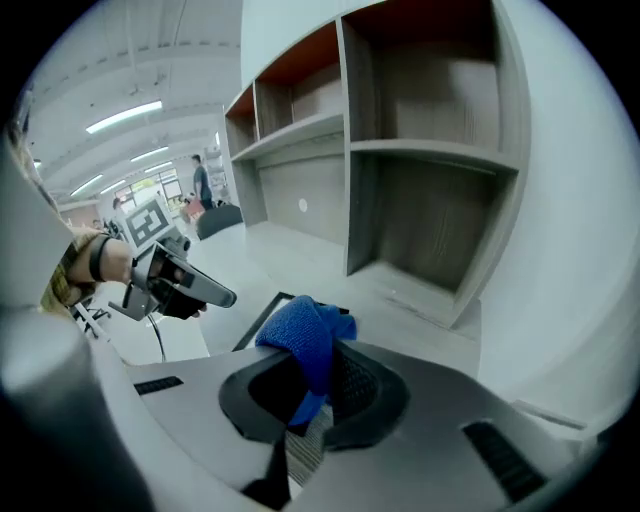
cloth (x, y)	x=306, y=340
